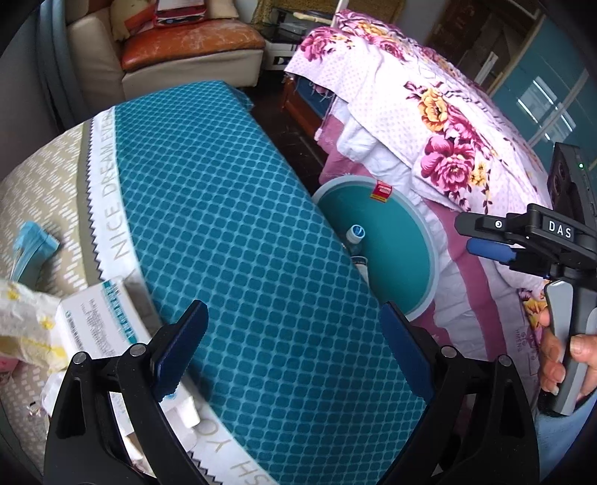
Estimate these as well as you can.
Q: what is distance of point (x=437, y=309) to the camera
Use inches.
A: 18.7
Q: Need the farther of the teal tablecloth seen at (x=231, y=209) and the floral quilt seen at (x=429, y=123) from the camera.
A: floral quilt
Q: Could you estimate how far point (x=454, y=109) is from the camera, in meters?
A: 0.344
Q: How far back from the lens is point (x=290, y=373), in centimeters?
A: 16.5
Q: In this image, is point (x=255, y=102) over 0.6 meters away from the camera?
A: Yes
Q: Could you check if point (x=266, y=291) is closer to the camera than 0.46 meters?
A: Yes
